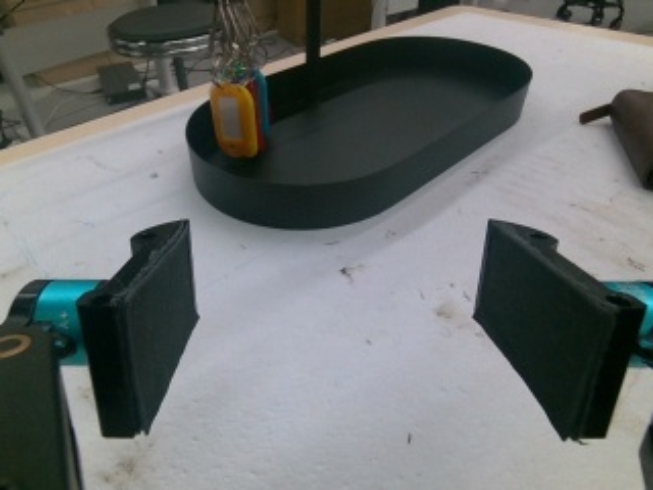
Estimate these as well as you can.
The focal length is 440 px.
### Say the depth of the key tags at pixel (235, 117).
Around 10.7 in

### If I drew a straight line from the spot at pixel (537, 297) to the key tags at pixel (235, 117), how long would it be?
Around 8.9 in

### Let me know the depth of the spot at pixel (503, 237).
Around 3.9 in

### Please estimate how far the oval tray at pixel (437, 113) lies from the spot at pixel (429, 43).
Around 3.9 in

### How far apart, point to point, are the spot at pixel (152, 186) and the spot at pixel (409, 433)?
Around 8.5 in

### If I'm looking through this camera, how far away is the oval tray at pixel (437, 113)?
Around 14.6 in

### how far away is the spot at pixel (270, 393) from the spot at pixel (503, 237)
Around 4.4 in

